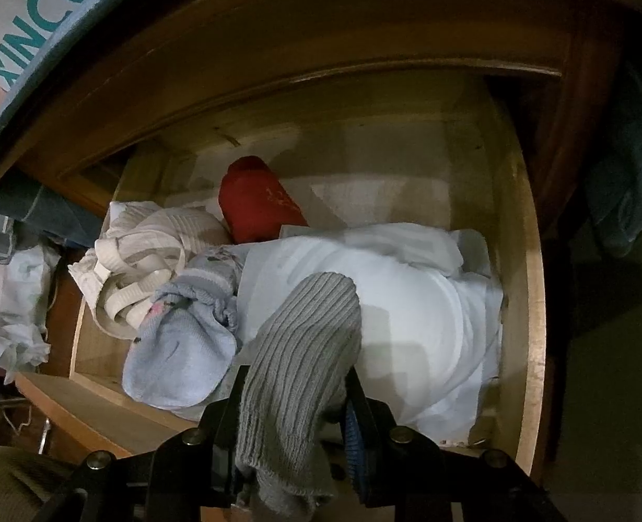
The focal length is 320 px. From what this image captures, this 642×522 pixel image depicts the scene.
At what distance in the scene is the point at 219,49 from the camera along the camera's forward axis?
0.119 m

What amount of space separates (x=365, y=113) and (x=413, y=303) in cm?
20.2

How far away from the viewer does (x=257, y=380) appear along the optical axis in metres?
0.089

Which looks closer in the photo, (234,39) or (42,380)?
(234,39)

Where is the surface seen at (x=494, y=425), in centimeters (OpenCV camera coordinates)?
(11.6, 10.3, 16.8)

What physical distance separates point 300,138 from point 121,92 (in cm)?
19.4

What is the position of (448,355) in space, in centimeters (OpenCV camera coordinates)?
(7.1, 5.0, 16.2)

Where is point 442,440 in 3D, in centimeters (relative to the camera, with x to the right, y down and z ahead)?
(8.4, 11.6, 17.9)

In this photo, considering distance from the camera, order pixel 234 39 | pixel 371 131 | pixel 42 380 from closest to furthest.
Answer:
1. pixel 234 39
2. pixel 42 380
3. pixel 371 131

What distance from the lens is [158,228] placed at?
0.195 m

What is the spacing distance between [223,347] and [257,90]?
0.416 feet

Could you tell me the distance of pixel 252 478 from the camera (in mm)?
70

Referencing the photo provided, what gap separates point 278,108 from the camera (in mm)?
287

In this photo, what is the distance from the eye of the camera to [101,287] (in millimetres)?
143

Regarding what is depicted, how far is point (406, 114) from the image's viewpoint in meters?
0.275

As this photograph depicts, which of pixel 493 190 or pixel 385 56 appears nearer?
pixel 385 56

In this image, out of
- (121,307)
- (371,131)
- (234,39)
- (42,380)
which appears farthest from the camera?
(371,131)

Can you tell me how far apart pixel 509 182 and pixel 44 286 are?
3.893ft

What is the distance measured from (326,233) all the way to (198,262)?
0.242ft

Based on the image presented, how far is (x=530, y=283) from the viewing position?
13.8 cm

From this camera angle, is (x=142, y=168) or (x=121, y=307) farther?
(x=142, y=168)

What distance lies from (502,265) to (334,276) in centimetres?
14.5

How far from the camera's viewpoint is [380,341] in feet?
0.509
